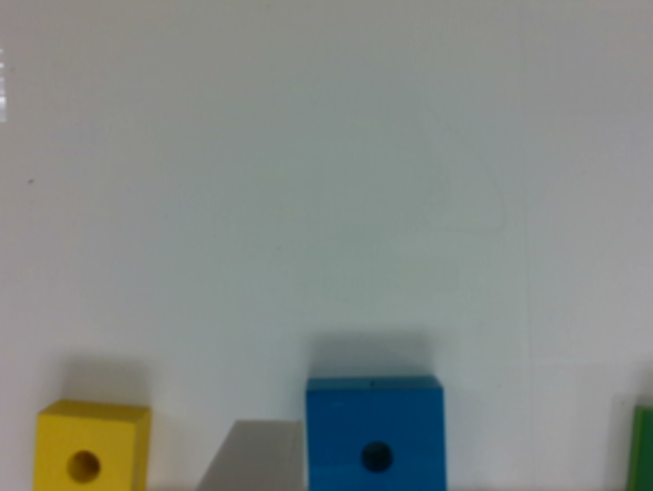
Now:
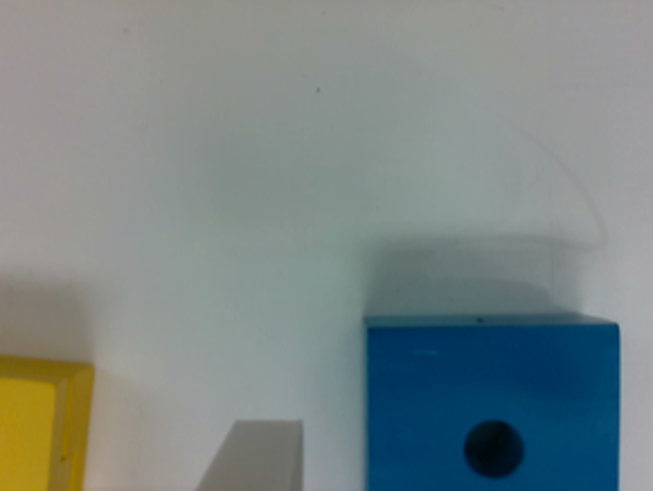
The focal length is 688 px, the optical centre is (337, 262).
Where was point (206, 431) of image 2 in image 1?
[217, 446]
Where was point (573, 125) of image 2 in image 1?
[427, 267]
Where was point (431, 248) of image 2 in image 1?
[347, 339]
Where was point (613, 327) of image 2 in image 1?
[440, 389]
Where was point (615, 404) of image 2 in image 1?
[442, 431]
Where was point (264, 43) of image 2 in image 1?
[249, 223]
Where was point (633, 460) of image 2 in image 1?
[467, 461]
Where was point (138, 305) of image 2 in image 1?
[177, 374]
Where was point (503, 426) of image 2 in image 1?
[383, 444]
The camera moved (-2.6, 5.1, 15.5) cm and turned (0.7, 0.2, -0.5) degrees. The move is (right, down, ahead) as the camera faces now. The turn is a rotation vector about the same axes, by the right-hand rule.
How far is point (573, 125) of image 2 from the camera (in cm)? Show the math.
In image 1: (427, 267)
Lens distortion: small
With the camera's turn undone = (427, 267) rotated by (-0.7, -0.2, 0.5) degrees = (424, 276)
Disparity in y = 276 - 125 = 151 px
Pixels from centre = 276 - 262 = 14 px
Depth = (focal length * move down - pixels from centre * move ahead) / disparity = (688 * 5.1 - 14 * 15.5) / 151 = (3508.8 - 217) / 151 = 3291.8 / 151 = 21.8 cm
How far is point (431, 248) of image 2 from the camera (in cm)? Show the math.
In image 1: (347, 339)
Lens distortion: small
With the camera's turn undone = (347, 339) rotated by (-0.7, -0.2, 0.5) degrees = (344, 348)
Disparity in y = 348 - 248 = 100 px
Pixels from centre = 348 - 262 = 86 px
Depth = (focal length * move down - pixels from centre * move ahead) / disparity = (688 * 5.1 - 86 * 15.5) / 100 = (3508.8 - 1333) / 100 = 2175.8 / 100 = 21.8 cm
